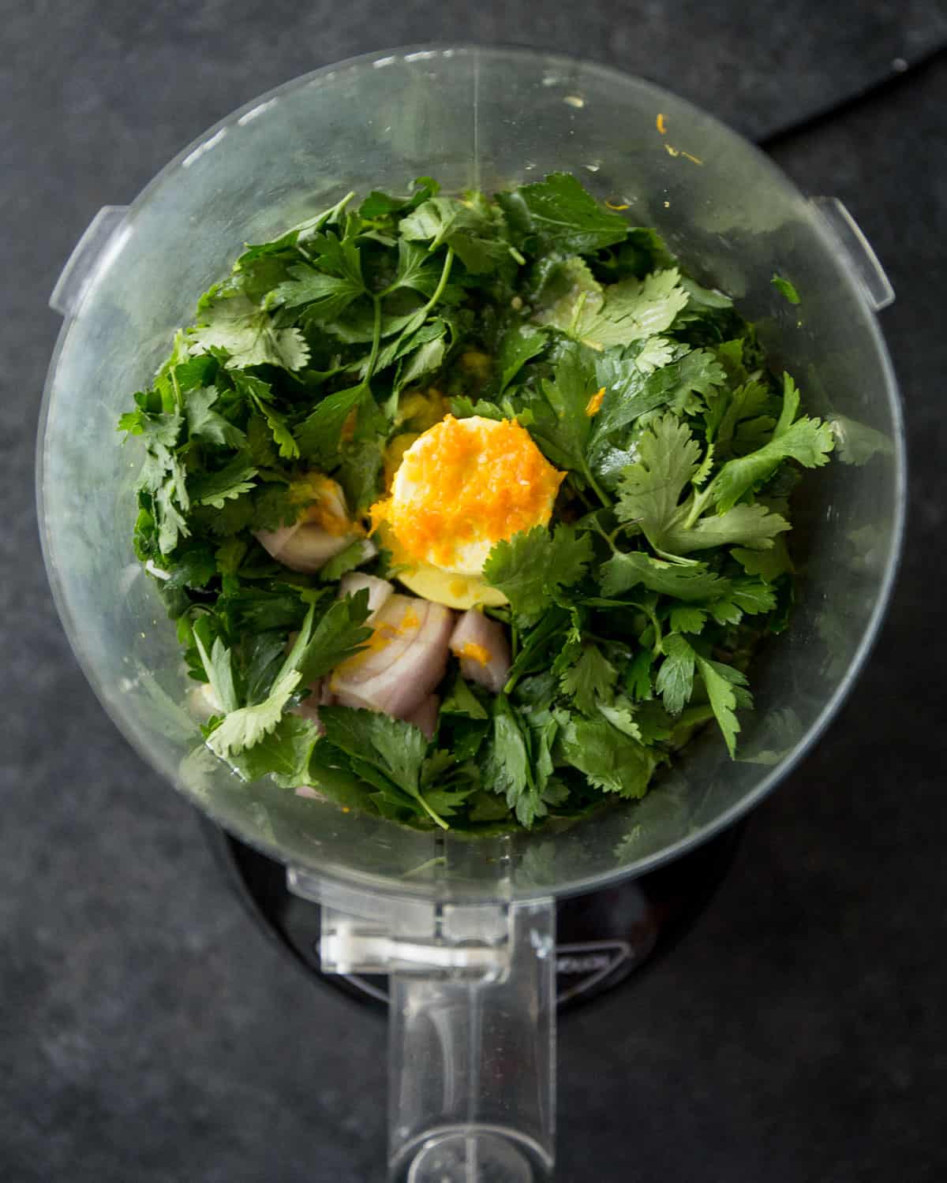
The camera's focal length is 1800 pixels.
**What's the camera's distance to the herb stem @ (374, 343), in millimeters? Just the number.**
439

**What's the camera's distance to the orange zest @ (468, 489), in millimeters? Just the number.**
427

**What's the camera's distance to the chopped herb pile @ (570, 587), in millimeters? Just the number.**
425

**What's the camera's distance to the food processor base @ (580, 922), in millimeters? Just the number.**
559

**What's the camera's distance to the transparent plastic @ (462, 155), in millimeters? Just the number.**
464

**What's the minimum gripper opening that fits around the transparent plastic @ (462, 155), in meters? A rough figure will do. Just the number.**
0.21

